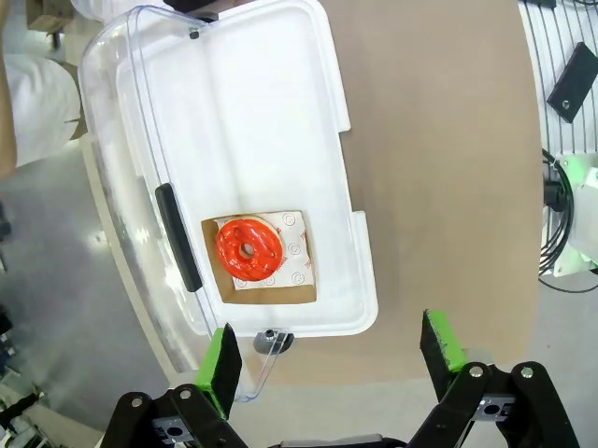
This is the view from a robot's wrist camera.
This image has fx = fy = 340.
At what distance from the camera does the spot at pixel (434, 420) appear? 7.4 cm.
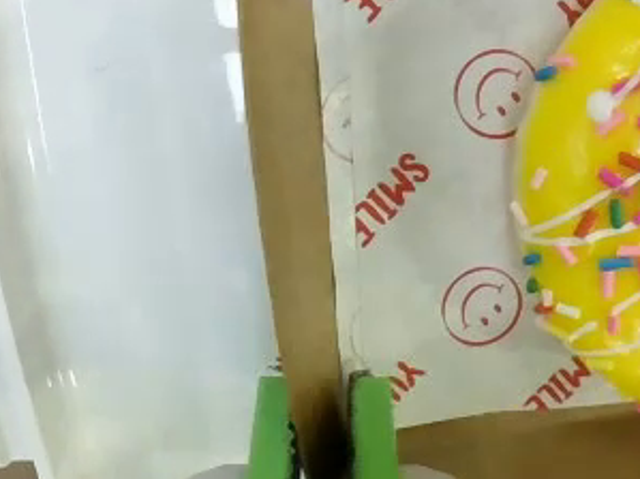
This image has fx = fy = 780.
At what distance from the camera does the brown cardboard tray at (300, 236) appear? 14.1 cm.
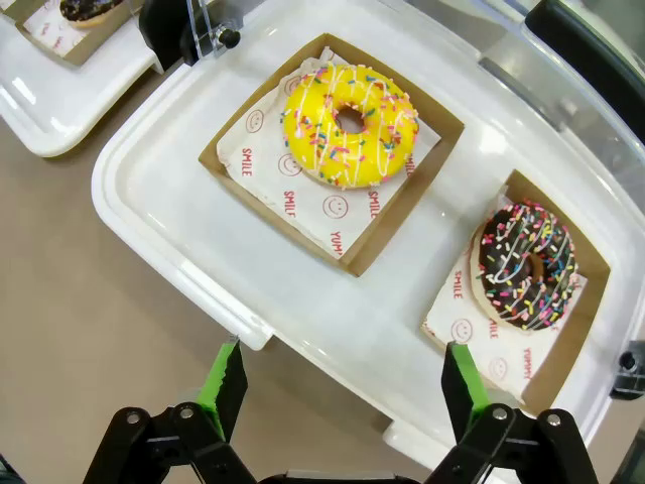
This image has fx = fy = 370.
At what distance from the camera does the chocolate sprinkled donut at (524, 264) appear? 22.6 cm.
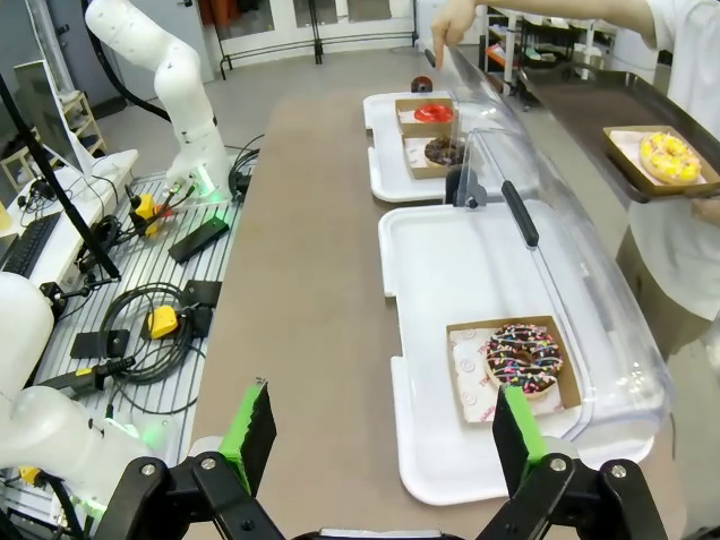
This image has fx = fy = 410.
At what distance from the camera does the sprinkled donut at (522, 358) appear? 45.1 cm.
